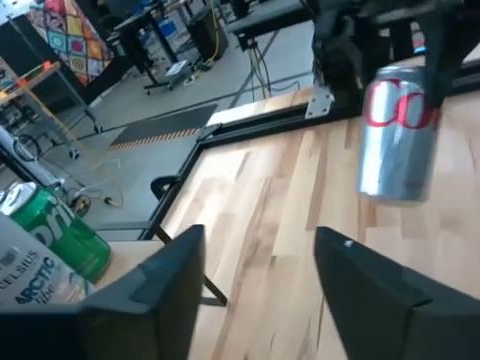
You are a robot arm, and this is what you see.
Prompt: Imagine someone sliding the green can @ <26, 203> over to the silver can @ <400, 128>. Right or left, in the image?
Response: right

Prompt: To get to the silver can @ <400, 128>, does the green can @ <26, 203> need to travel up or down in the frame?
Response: up

